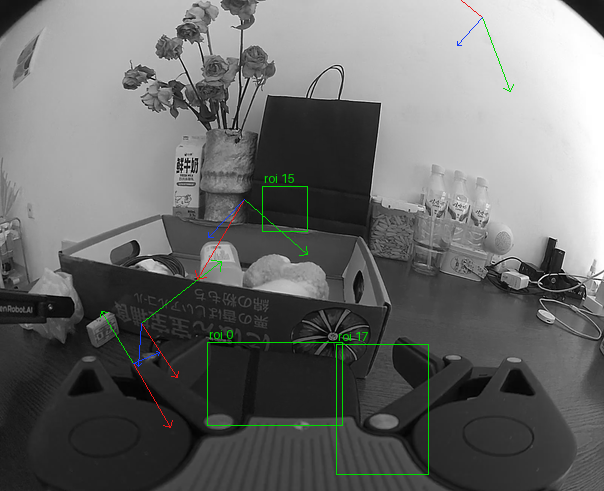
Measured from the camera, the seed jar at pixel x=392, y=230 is 0.564 m away.
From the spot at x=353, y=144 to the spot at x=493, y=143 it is 0.391 m.
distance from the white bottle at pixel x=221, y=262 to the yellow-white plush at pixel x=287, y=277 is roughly 0.066 m
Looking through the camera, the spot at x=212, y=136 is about 0.557 m away.
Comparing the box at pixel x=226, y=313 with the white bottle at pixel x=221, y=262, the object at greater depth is the white bottle.
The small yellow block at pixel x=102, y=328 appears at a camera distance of 0.206 m.
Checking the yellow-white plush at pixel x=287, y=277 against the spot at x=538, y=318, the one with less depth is the yellow-white plush at pixel x=287, y=277.
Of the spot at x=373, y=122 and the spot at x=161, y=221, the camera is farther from the spot at x=373, y=122.
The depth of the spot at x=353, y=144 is 0.519 m.
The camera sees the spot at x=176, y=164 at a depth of 0.612 m.
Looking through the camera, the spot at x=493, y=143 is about 0.538 m away.
